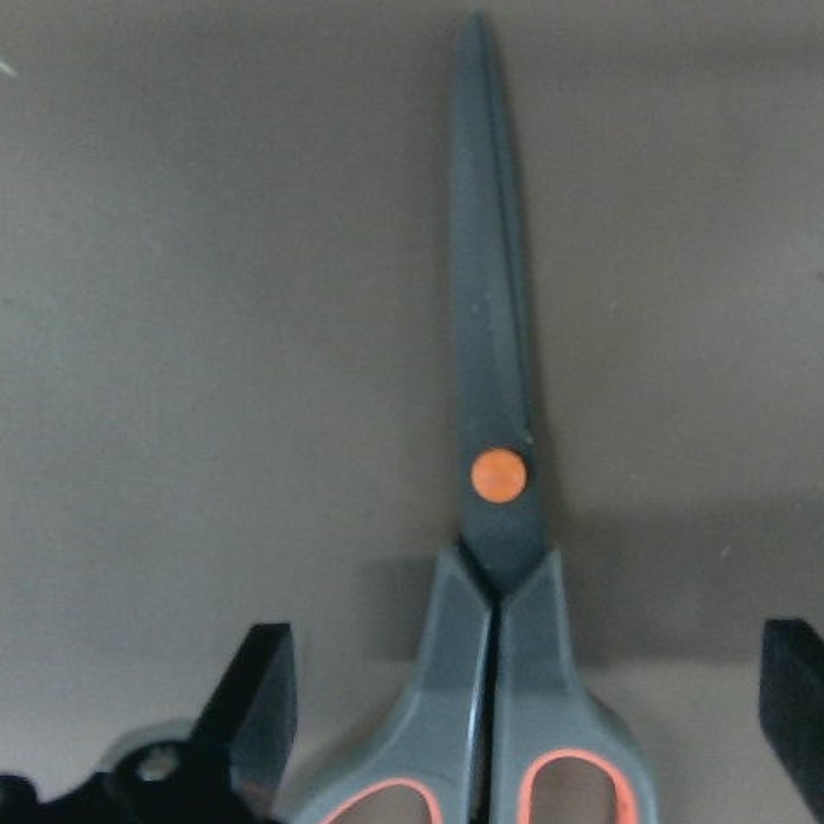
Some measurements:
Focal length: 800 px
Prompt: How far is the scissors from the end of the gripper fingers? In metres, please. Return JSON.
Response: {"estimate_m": 0.007}

